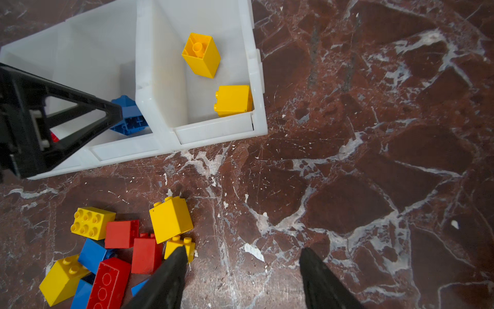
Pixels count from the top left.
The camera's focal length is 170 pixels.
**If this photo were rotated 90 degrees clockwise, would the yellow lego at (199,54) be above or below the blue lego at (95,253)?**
below

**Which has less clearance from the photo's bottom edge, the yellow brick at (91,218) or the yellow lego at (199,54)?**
the yellow brick

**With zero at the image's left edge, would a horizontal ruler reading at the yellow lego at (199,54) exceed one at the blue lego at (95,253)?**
yes

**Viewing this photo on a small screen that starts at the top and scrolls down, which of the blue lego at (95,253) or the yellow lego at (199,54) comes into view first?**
the yellow lego

